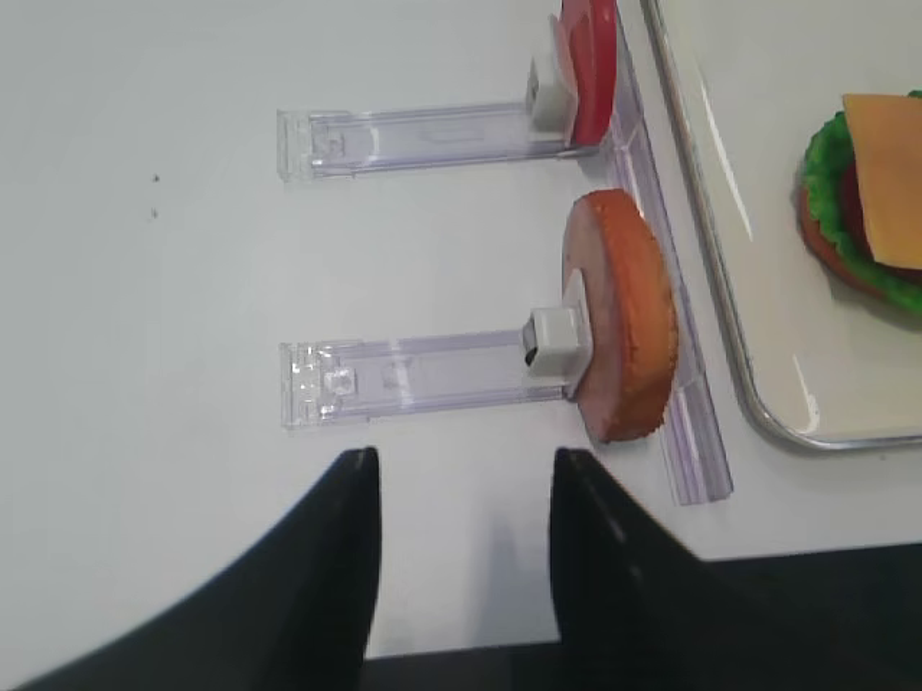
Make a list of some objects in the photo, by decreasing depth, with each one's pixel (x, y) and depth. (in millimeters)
- white tray: [823, 364]; 322 mm
- clear acrylic rack: [321, 382]; 312 mm

